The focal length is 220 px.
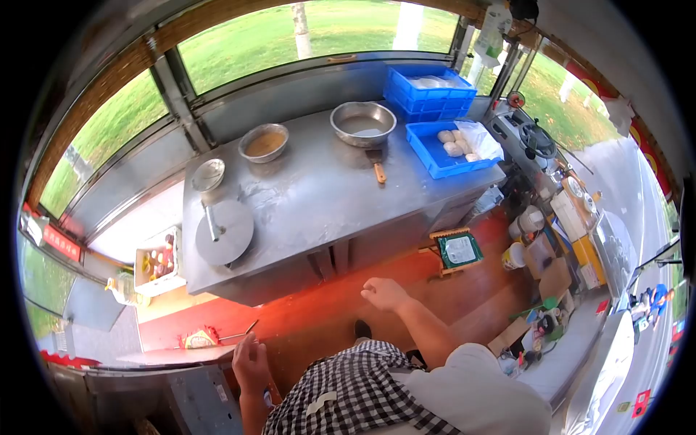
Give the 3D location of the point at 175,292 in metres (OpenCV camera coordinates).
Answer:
(-1.504, 0.513, 1.347)

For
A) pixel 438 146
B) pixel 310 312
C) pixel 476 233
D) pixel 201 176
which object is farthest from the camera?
pixel 476 233

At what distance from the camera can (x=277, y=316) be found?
4.561ft

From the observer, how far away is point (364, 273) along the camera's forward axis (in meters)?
1.443

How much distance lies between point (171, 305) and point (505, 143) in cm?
341.9

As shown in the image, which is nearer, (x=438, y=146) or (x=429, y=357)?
(x=429, y=357)

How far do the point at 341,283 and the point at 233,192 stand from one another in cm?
88.5

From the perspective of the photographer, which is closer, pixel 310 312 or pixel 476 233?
pixel 310 312

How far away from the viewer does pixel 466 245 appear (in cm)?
136.4

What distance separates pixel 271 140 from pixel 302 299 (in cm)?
101.0

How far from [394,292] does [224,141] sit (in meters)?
1.047

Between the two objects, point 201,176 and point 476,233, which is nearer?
point 201,176

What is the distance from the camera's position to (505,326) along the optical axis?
1.388 meters

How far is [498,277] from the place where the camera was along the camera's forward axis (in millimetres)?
1570

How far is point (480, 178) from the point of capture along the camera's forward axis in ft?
3.350

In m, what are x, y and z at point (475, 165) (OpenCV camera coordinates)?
(0.519, -0.283, 0.852)

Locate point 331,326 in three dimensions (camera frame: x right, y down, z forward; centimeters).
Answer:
(-16.8, 62.5, 134.8)

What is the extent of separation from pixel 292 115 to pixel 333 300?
1.149 m

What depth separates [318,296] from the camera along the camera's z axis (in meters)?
1.402

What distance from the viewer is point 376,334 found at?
1.365 meters

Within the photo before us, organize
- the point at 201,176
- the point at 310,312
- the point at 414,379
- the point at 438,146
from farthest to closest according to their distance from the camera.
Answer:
the point at 310,312, the point at 438,146, the point at 201,176, the point at 414,379

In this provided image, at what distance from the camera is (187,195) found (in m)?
0.751

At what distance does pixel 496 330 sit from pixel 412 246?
97.1cm
